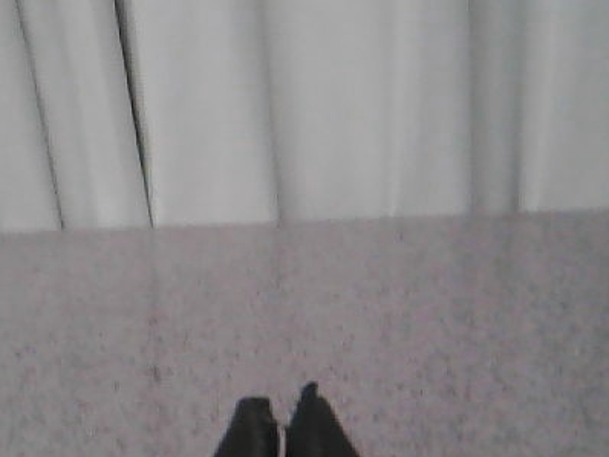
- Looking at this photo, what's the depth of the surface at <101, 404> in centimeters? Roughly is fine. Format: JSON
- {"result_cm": 36}
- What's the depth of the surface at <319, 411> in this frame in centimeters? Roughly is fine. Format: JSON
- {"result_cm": 11}
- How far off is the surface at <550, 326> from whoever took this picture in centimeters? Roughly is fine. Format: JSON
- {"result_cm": 43}
